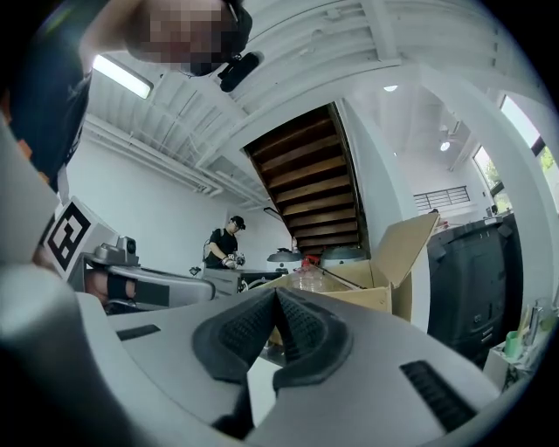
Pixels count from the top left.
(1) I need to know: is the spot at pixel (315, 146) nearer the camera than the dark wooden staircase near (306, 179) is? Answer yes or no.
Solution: yes
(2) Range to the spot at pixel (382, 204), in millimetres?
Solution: 860 mm or so.
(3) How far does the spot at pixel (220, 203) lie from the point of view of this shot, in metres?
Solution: Approximately 2.792 m.
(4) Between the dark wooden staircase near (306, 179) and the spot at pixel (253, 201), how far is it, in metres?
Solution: Somewhere around 1.531 m.
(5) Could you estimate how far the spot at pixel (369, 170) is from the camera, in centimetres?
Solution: About 102.6 cm from the camera.
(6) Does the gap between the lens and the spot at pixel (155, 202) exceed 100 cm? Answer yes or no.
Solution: yes
